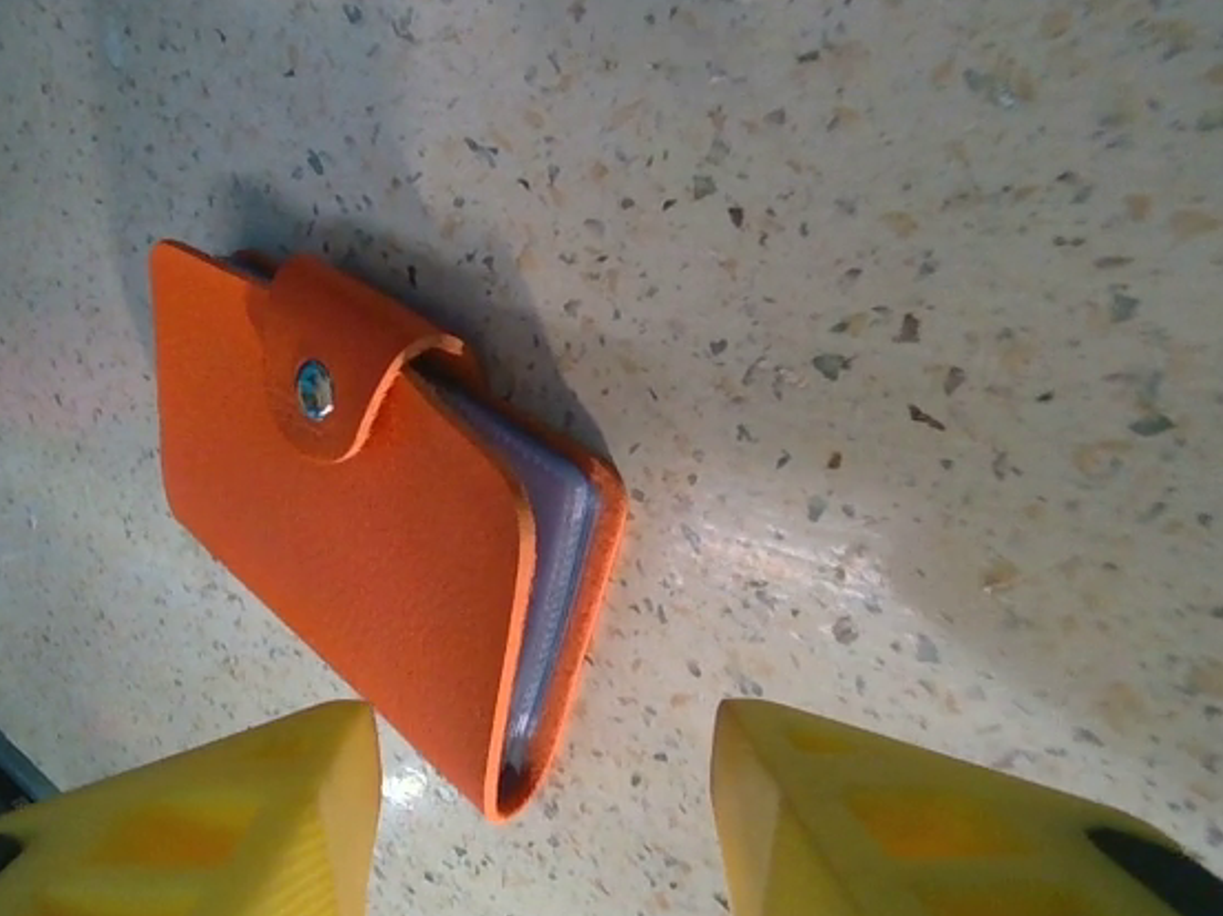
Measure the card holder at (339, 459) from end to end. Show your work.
Physical span ≈ 11.0 cm
Opposite edges: (151, 260), (580, 672)
Apparent span = √((580 - 151)² + (672 - 260)²) = 595 px
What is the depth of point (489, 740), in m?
0.131
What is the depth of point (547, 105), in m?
0.118
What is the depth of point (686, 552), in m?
0.123
